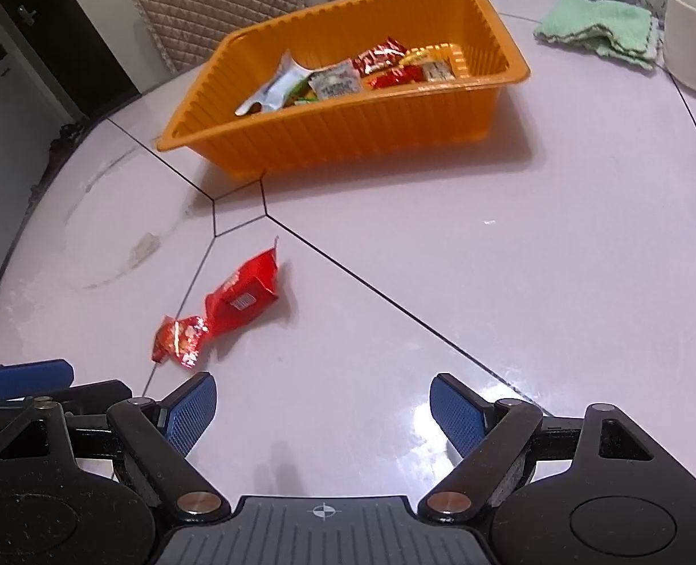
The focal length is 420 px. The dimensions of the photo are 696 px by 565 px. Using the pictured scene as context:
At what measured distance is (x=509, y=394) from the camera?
20.0cm

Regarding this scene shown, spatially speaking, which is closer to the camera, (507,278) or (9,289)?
(507,278)

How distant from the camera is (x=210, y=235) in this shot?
0.326 metres

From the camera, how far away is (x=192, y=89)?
34.5 cm

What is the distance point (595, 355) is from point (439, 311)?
9.2cm

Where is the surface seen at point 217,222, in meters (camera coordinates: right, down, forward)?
(-0.105, -0.048, 0.332)

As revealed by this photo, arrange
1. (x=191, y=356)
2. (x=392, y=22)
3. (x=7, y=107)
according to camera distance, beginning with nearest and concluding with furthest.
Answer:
(x=191, y=356)
(x=392, y=22)
(x=7, y=107)

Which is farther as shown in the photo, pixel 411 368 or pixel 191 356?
pixel 191 356

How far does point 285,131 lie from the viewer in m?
0.293

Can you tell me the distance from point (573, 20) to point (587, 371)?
0.347 m

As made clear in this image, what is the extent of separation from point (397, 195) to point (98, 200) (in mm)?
350

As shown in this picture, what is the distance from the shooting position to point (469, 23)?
33.2 cm

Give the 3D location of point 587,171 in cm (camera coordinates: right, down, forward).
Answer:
(16.7, -7.6, 25.6)

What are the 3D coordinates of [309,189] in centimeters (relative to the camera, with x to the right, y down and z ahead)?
(-2.9, -7.1, 32.2)

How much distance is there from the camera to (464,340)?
0.728 feet

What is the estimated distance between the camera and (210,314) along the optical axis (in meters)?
0.253

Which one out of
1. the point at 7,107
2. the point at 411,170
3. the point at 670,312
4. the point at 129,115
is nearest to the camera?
the point at 670,312

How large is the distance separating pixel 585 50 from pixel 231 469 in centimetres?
46.6

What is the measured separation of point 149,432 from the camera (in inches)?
3.00

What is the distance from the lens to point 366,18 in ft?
1.236

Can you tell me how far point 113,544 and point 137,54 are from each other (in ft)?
5.153

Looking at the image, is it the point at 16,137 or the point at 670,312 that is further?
the point at 16,137

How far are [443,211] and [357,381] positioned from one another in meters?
0.124
